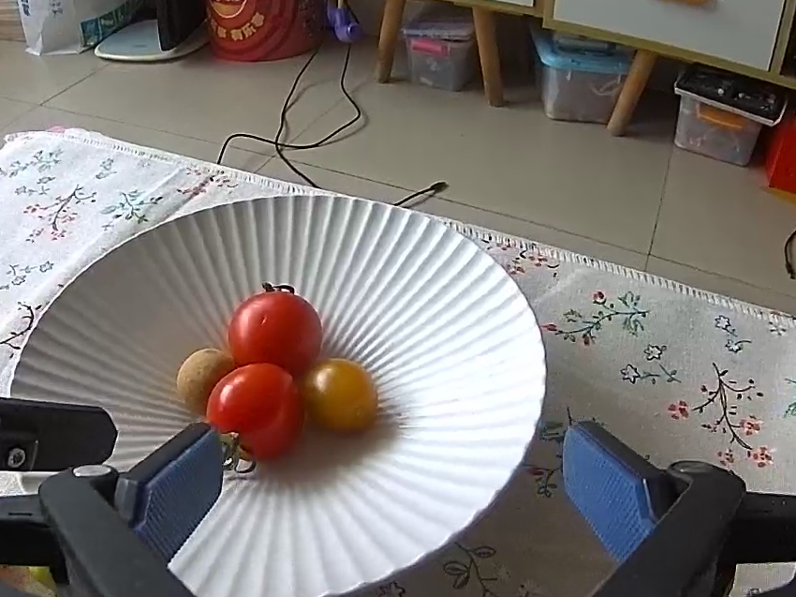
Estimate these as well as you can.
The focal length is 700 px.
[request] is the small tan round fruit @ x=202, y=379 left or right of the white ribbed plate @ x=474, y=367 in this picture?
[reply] Left
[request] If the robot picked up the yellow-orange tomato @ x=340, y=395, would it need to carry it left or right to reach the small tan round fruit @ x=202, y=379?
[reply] Left
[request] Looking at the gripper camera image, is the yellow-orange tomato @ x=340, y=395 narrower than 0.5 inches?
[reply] No
